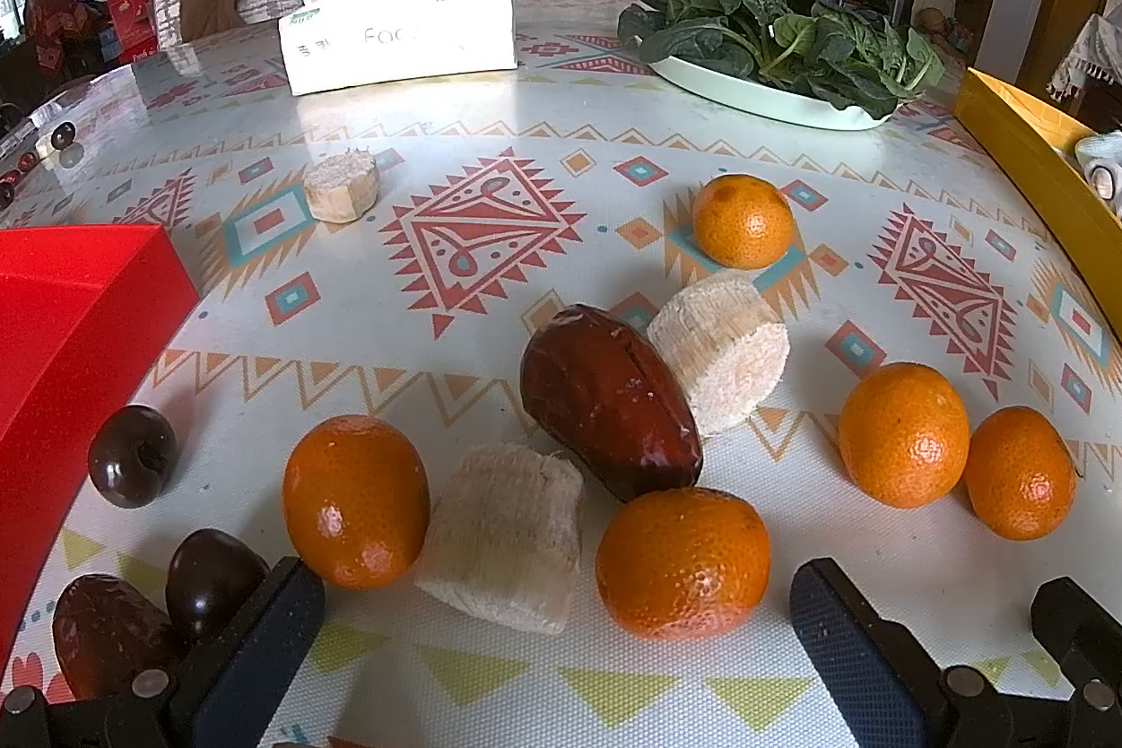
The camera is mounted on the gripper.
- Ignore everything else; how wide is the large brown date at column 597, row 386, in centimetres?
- 2.6 centimetres
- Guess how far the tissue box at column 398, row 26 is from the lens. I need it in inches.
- 9.4 inches
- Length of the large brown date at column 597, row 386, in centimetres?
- 4.5 centimetres
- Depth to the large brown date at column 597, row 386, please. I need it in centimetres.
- 10.8 centimetres
